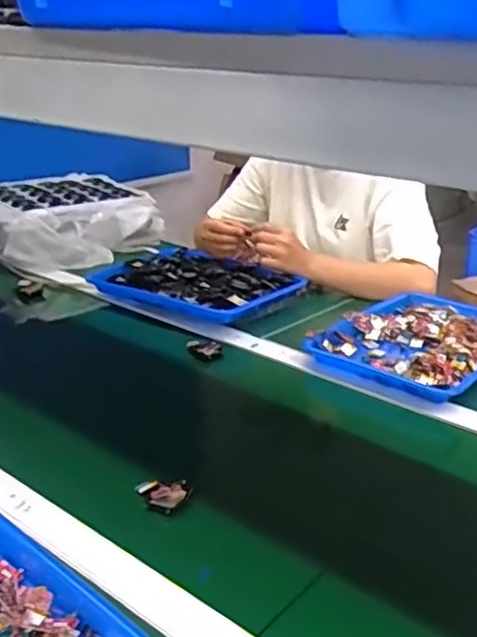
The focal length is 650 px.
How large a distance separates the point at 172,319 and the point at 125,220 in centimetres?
38.7

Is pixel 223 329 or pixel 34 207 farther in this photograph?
pixel 34 207

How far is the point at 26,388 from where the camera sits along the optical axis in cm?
162.1

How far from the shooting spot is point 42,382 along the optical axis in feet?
5.38

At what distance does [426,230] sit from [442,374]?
0.42 metres

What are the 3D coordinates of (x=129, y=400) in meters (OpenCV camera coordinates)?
(-0.296, 0.227, 1.817)

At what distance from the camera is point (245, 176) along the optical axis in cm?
138.8

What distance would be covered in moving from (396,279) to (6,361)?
90.2cm

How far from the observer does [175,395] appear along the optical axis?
187.6 centimetres

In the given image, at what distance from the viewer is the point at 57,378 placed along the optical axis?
1643 millimetres

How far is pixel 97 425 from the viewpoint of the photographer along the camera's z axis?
1874mm

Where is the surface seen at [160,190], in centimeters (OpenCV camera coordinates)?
(-27.7, -46.1, 251.3)

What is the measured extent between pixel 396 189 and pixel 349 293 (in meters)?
0.19

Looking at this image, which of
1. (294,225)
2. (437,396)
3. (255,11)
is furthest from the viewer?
(294,225)

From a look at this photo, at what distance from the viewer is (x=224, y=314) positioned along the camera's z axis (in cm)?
101.2

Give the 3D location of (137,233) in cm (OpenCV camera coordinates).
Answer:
(-20.2, -17.1, 140.0)

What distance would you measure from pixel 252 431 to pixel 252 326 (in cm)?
88.7

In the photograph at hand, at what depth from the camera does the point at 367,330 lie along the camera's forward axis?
97.2cm

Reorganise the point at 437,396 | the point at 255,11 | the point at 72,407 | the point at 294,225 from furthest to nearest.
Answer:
the point at 72,407, the point at 294,225, the point at 437,396, the point at 255,11

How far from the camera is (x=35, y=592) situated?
50.9cm

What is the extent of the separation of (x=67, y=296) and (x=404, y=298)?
652 millimetres

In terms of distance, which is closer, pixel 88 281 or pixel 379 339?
pixel 379 339

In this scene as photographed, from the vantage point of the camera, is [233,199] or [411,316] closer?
[411,316]
